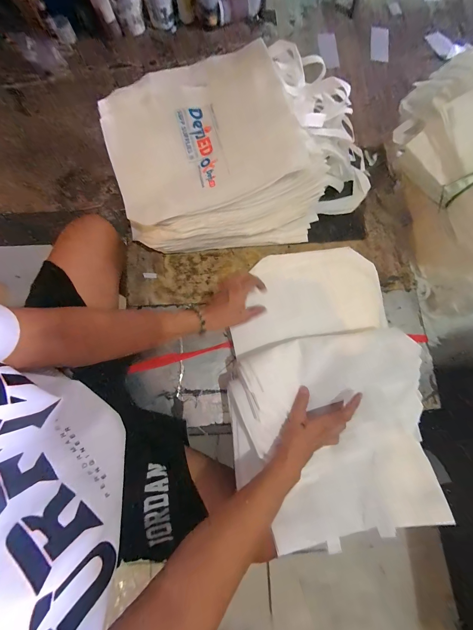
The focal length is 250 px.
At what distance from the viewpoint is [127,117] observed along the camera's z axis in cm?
59.0

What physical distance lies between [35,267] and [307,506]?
0.68 metres

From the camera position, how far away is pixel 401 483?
0.44 m

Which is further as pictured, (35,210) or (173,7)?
(173,7)

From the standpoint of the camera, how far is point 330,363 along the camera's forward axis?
50.0 centimetres

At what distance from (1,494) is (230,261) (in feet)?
1.94

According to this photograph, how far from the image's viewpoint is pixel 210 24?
1427mm

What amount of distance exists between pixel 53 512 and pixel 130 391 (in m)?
0.35

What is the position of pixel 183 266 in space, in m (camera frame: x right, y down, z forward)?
(-0.145, -0.132, 0.683)

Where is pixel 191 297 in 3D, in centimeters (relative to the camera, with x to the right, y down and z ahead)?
(-11.8, -4.6, 66.5)

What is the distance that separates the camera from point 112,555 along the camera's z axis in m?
0.27

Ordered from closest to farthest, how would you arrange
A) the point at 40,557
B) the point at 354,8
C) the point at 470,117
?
1. the point at 40,557
2. the point at 470,117
3. the point at 354,8

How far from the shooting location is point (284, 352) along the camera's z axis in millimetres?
526

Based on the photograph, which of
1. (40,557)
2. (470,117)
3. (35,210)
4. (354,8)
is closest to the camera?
(40,557)

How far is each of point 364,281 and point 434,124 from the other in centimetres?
42.0

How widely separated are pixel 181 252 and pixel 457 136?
73.2cm

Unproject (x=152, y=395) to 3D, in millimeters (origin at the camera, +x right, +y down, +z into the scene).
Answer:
(-199, 191, 594)

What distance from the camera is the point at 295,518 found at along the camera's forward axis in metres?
0.41

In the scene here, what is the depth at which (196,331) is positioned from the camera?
457 mm

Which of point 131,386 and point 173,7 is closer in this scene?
point 131,386

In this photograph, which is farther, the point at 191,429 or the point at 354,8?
the point at 354,8

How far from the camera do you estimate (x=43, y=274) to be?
0.52 m

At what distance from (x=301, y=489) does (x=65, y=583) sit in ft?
1.18
